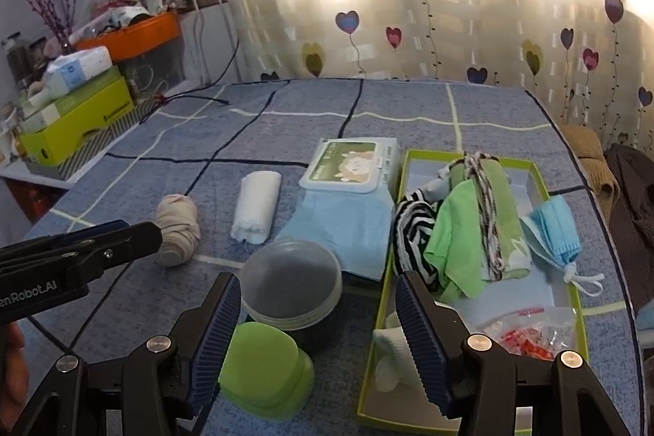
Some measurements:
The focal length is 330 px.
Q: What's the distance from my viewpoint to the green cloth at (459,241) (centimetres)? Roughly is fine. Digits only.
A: 23
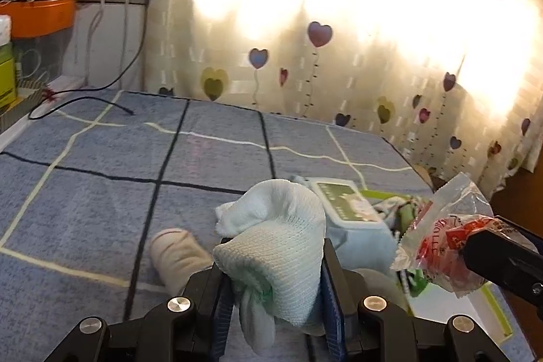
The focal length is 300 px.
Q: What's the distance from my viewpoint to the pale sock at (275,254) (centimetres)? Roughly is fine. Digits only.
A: 9
